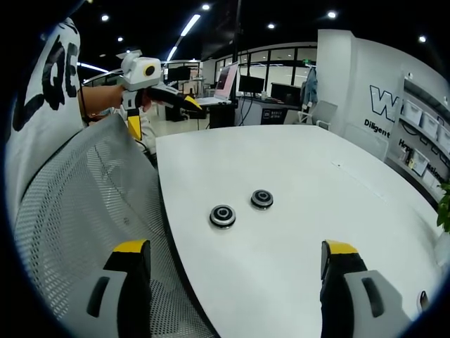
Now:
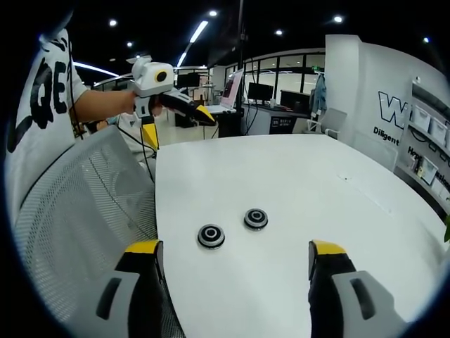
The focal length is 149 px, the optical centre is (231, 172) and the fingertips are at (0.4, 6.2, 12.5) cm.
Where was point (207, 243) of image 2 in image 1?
[219, 223]
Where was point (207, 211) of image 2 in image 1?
[214, 193]
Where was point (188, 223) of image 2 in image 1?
[197, 205]
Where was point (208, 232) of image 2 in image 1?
[220, 212]
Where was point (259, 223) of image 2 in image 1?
[265, 202]
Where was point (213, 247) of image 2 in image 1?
[225, 226]
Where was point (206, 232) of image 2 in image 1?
[218, 212]
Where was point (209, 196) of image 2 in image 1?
[214, 180]
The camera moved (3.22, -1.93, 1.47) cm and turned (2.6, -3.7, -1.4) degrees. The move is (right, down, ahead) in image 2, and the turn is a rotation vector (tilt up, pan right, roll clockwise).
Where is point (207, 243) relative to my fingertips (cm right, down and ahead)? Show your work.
Match in image 1: (219, 223)
Lens distortion: too large to triangulate
Estimated depth ≈ 20.8 cm
Right of the camera ≈ -3.8 cm
Down from the camera ≈ 10.9 cm
From the fingertips = (right, down, depth) - fingertips = (-3.8, 10.9, 20.8) - (0.4, 6.2, 12.5) = (-4.2, 4.7, 8.3) cm
Is that point where the fingertips would close? no
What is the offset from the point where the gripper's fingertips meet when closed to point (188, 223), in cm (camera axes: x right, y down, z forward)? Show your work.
Match in image 1: (197, 205)
Lens distortion: too large to triangulate
Estimated depth ≈ 25.8 cm
Right of the camera ≈ -8.2 cm
Down from the camera ≈ 9.5 cm
From the fingertips = (right, down, depth) - fingertips = (-8.2, 9.5, 25.8) - (0.4, 6.2, 12.5) = (-8.6, 3.3, 13.3) cm
Is that point where the fingertips would close? no
